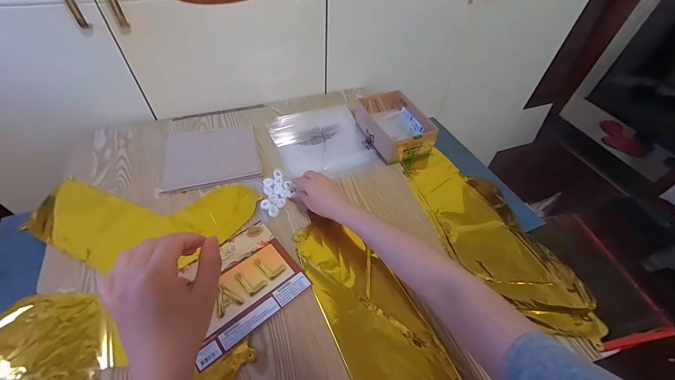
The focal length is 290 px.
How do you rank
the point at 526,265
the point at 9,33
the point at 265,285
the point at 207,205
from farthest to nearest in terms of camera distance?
the point at 9,33 > the point at 207,205 > the point at 526,265 > the point at 265,285

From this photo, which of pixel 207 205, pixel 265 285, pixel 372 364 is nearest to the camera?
pixel 372 364

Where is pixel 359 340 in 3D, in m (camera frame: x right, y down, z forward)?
(0.033, 0.221, 0.425)

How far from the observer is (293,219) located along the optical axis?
56.7cm

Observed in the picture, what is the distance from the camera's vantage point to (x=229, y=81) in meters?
0.758

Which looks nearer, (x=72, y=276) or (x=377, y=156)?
(x=72, y=276)

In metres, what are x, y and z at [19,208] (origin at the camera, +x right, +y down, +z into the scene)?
(-0.913, 0.053, 0.828)

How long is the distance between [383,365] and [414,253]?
16.3 centimetres

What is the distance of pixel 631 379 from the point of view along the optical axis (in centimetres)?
139.4

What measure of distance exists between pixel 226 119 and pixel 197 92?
0.094m

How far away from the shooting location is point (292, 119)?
2.505 feet

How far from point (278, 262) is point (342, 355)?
0.178 metres

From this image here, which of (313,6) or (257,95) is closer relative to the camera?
(313,6)

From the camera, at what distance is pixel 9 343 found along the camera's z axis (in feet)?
1.354

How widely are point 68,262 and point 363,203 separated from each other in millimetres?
527

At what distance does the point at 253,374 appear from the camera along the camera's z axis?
39.3 cm

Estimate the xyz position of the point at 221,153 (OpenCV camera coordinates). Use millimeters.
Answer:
(-272, -86, 676)

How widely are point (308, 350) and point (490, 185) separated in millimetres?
540

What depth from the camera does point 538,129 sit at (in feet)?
6.779

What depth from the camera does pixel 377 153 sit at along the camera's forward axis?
2.318ft

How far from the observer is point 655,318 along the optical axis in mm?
786

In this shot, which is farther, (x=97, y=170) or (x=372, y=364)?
(x=97, y=170)

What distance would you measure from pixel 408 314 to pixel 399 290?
0.132ft
